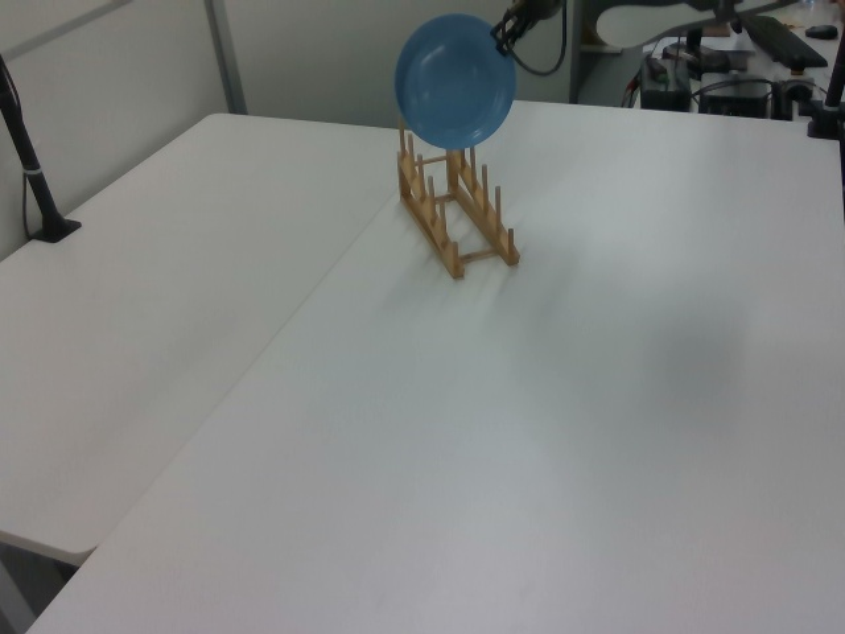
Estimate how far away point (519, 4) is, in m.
1.11
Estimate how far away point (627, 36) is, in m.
0.96
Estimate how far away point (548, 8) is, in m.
1.10
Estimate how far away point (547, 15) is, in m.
1.11
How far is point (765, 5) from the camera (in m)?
0.89
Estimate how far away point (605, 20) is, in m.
0.95
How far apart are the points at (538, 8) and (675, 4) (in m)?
0.23
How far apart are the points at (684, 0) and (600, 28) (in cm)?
10.1
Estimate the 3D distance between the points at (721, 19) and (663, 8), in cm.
6.7
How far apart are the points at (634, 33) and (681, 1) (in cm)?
6.4
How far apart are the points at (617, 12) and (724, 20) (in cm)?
12.1
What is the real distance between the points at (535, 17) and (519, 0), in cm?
3.3
